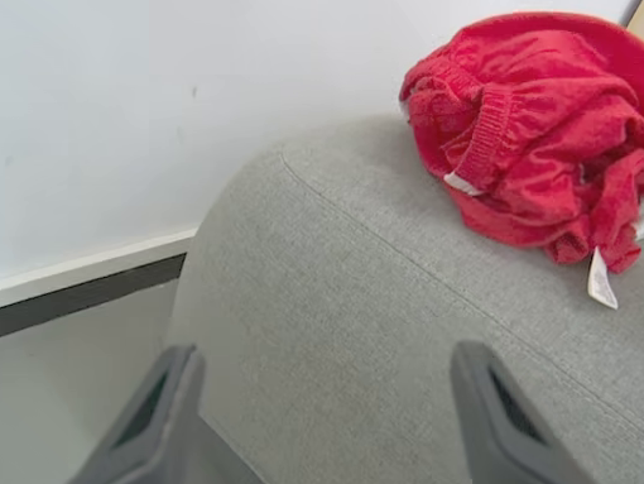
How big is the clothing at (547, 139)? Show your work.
Real size ≈ 16.1 cm
Edges: (466, 225), (641, 41)
Apparent size = √((641 − 466)² + (225 − 41)²) = 254 px
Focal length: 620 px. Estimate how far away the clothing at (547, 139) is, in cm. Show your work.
Depth = focal length × real size / apparent size = 620 × 16.1 / 254 = 39.3 cm
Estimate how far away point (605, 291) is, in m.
0.365
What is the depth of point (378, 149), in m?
0.445
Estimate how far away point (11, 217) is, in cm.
58.6
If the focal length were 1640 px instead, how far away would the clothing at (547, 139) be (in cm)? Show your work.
Depth = focal length × real size / apparent size = 1640 × 16.1 / 254 = 104.0 cm
